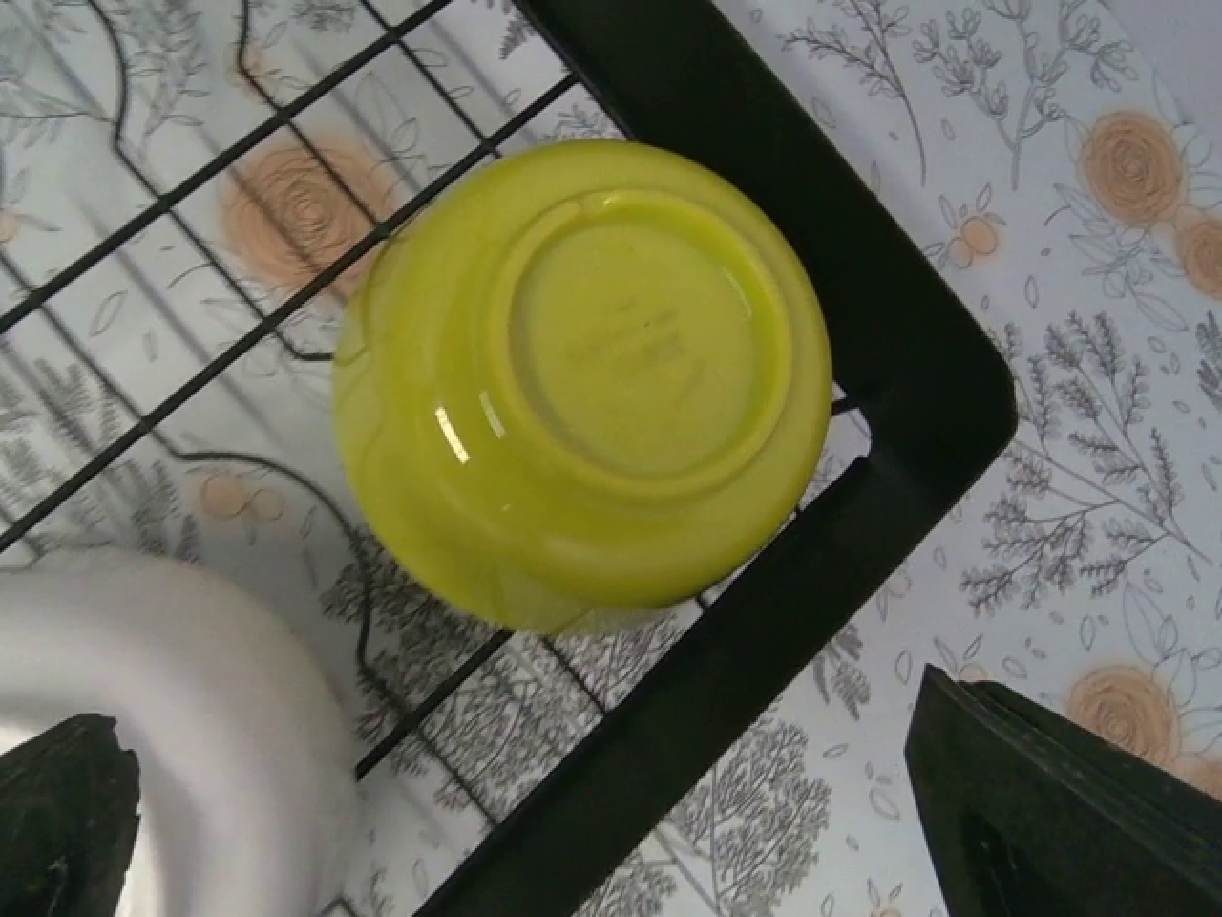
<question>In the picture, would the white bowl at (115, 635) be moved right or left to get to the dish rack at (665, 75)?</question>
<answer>Right.</answer>
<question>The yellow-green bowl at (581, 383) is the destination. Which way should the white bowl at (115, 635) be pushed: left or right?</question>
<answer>Right.</answer>
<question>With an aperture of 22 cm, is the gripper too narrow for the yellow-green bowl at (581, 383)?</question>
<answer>No.</answer>
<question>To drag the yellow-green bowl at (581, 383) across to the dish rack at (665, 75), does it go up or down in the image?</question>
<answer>Up.</answer>
